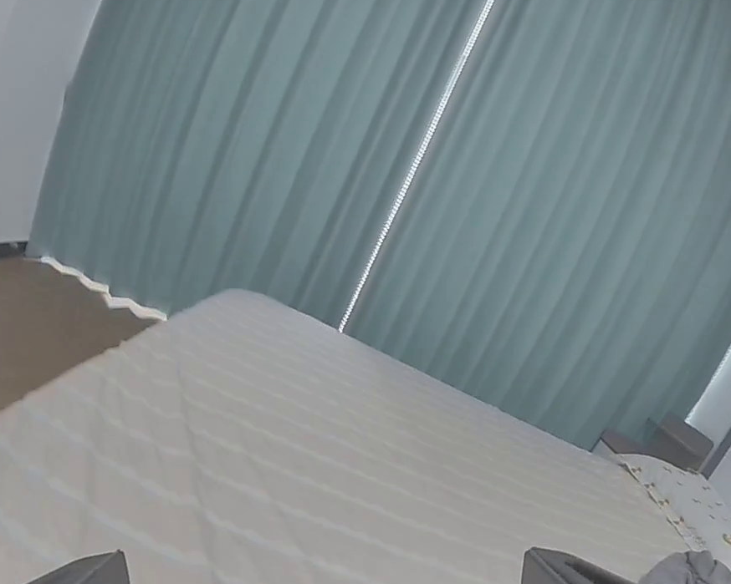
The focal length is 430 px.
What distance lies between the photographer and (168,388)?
650 millimetres

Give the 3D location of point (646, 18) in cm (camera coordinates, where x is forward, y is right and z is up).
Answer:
(155.7, 122.0, 119.9)

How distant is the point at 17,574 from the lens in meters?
0.245

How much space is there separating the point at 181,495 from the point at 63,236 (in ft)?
6.492

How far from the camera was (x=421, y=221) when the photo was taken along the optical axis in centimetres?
175.8

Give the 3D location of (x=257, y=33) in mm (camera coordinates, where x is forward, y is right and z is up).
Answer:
(1674, -431, 1106)

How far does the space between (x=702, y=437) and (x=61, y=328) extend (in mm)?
2731

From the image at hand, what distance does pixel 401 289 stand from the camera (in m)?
1.803

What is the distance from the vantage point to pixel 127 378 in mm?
611

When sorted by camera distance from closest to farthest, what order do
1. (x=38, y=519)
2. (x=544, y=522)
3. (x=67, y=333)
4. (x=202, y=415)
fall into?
(x=38, y=519) → (x=202, y=415) → (x=544, y=522) → (x=67, y=333)

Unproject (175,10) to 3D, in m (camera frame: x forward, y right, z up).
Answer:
(1.663, -0.808, 1.283)

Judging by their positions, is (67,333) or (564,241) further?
(564,241)

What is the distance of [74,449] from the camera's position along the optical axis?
419 mm

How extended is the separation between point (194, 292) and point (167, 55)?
1081mm

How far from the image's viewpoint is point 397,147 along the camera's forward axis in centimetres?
172.3

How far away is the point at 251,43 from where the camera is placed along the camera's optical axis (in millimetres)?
1682

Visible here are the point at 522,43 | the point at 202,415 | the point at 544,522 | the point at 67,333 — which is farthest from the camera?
the point at 522,43

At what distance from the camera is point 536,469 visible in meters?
1.077

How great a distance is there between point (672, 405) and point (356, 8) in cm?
227.1

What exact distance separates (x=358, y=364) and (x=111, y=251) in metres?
1.392

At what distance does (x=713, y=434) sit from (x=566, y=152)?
54.07 inches

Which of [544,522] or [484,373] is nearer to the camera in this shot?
[544,522]

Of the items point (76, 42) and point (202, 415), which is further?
point (76, 42)
